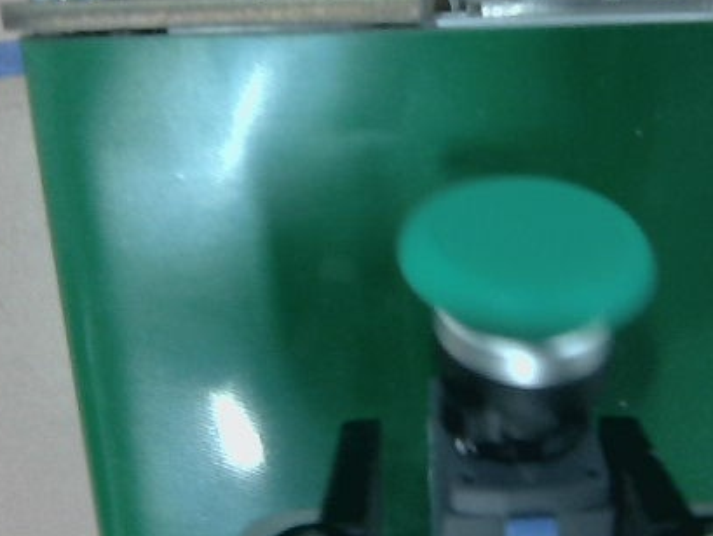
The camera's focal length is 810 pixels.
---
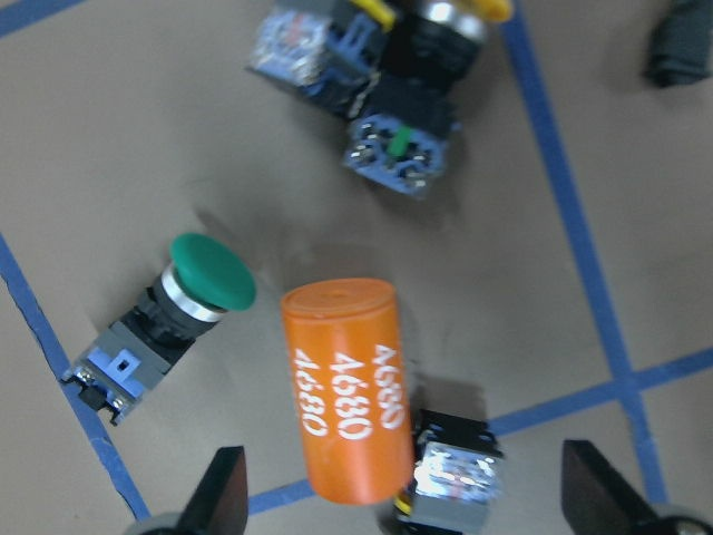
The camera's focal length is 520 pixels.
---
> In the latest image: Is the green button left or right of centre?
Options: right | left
left
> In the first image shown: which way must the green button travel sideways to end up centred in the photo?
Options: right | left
left
